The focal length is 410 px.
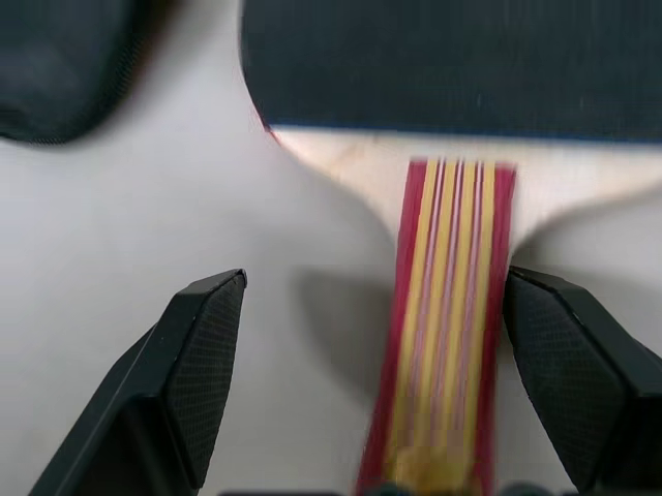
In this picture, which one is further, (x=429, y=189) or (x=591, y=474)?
(x=429, y=189)

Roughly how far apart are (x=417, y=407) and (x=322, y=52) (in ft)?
0.305

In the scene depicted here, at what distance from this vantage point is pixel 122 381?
6.1 cm

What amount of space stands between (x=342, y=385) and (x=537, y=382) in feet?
0.167

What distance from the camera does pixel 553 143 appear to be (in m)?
0.097

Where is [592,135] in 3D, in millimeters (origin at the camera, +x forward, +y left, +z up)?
(100, -66, 28)

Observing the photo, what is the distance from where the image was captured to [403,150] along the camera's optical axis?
10.1 cm

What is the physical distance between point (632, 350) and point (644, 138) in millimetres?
63

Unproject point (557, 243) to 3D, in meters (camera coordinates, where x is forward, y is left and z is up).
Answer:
(0.114, -0.065, 0.002)

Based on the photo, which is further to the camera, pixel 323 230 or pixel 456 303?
pixel 323 230

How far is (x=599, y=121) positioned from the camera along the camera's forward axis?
0.330 ft

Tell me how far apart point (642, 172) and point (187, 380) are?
111mm

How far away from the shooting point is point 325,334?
0.386 feet

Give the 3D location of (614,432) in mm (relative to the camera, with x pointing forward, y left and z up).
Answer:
(62, -44, -28)

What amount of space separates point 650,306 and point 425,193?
6.9 centimetres

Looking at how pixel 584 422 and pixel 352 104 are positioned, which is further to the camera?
pixel 352 104

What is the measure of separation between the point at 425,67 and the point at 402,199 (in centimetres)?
3.5

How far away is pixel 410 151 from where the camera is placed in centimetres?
10.1

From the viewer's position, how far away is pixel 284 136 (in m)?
0.120

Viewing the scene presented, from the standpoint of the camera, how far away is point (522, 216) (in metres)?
0.093

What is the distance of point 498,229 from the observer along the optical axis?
0.091 metres
